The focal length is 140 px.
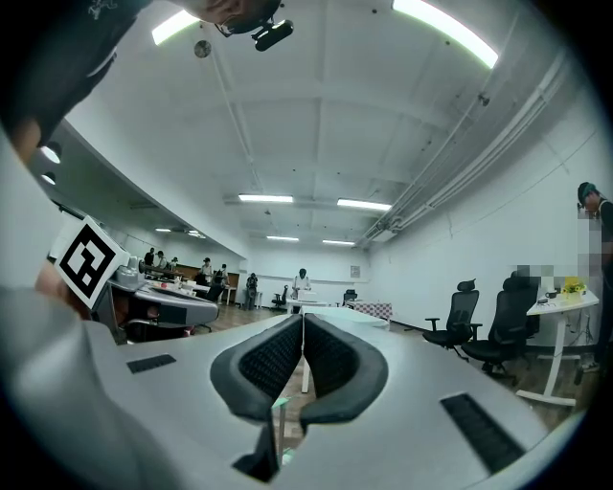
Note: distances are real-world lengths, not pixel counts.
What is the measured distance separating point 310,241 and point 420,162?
15.232 feet

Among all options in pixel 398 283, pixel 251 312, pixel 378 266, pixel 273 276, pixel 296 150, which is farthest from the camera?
pixel 273 276

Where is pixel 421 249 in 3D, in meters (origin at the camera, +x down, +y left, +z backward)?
(0.170, -3.037, -3.153)

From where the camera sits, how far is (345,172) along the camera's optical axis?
3.050 metres

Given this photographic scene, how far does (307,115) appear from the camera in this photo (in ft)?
6.607

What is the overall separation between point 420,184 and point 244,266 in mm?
6549

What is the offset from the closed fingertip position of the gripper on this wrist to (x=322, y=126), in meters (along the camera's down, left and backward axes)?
(-2.106, -0.318, -2.041)

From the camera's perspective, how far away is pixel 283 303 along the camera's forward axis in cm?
560.7

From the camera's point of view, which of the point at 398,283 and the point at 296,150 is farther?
the point at 398,283

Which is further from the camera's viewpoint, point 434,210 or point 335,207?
point 335,207

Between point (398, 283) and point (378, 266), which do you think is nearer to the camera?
point (398, 283)

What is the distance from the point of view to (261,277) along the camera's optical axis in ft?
19.499

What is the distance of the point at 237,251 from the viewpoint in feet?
16.898

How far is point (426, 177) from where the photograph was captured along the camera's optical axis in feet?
8.140

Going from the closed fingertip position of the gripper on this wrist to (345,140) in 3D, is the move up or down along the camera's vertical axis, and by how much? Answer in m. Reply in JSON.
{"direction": "up", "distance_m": 2.037}

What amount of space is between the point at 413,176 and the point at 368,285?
462.7 cm

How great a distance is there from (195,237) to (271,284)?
13.510 ft

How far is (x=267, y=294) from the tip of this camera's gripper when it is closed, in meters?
6.243

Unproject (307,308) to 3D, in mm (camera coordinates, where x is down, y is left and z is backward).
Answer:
(1006, -49, -2091)

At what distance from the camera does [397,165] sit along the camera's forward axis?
2691mm

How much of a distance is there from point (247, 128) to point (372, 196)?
343.7cm

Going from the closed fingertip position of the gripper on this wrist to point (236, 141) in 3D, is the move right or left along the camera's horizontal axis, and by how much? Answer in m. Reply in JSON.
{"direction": "left", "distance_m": 1.380}

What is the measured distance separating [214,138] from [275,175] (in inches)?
64.00

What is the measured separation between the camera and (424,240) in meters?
3.082

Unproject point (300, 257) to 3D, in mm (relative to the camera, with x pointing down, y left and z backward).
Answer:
(649, 191, -6144)

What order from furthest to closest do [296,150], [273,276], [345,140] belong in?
[273,276] > [296,150] > [345,140]

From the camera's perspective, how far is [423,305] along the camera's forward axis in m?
2.789
